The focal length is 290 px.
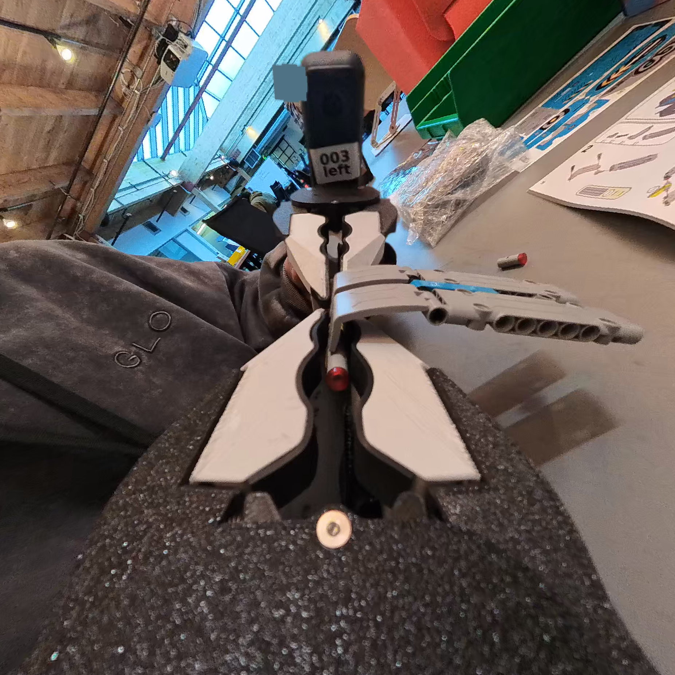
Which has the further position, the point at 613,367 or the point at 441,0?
the point at 441,0

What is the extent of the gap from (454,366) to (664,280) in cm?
11.4

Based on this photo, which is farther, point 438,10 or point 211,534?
point 438,10

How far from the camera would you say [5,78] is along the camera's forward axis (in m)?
2.984

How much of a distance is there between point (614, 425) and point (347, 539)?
0.142 metres

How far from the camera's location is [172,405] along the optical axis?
26.6 cm

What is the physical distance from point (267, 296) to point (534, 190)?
0.964ft

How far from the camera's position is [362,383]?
104 mm

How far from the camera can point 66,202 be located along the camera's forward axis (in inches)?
180.39

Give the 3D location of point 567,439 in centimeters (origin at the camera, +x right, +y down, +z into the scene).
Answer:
(10.8, 4.8, 13.7)

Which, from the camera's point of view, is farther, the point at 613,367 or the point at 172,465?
the point at 613,367

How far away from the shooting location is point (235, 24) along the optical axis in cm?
482.3

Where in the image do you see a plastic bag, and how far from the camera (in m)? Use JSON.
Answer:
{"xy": [453, 181], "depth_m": 0.321}

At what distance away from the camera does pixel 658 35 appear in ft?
0.922

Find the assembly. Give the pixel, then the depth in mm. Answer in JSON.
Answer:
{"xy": [480, 306], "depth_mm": 108}

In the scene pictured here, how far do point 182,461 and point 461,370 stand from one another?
18.6 centimetres

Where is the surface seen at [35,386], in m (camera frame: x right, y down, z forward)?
(-0.217, 0.035, 0.211)

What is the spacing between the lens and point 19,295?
0.814 ft

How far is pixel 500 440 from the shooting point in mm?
71

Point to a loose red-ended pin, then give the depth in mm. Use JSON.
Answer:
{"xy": [512, 260], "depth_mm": 227}
